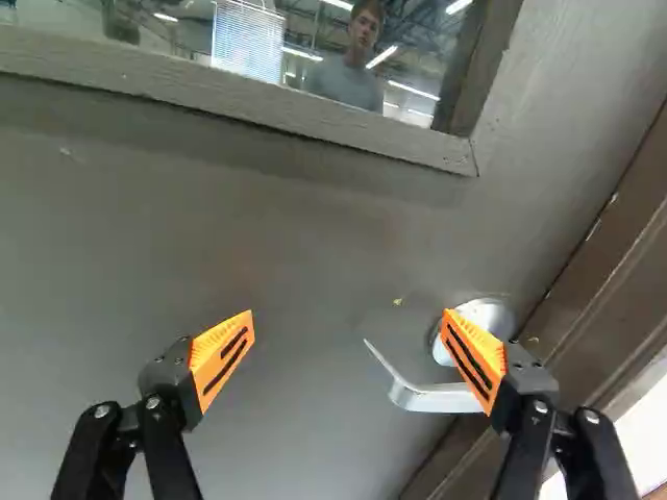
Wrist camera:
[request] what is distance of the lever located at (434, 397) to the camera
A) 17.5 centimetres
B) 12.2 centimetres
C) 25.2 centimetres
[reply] A
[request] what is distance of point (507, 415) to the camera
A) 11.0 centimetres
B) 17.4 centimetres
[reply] A
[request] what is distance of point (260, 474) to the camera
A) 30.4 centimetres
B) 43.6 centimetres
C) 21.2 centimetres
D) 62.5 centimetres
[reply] A
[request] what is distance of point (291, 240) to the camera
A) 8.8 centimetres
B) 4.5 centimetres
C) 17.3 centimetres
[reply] C
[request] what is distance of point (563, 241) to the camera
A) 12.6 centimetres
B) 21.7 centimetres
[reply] B
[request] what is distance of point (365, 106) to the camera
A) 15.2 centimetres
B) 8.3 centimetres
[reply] A
